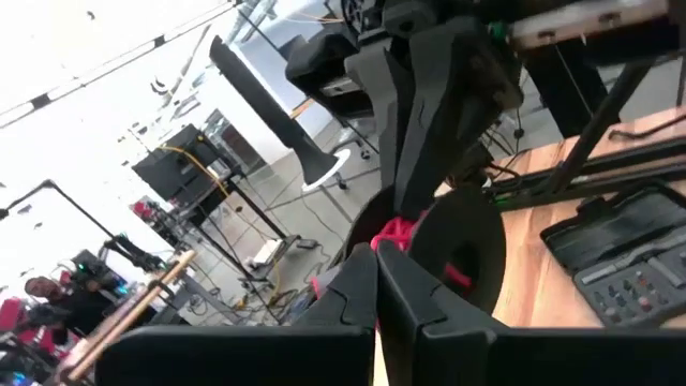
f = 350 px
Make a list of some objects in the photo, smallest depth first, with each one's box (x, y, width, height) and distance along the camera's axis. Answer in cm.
1. black screwdriver bit case: [540, 182, 146, 145], 45.1 cm
2. black monitor: [133, 125, 85, 82], 281.8 cm

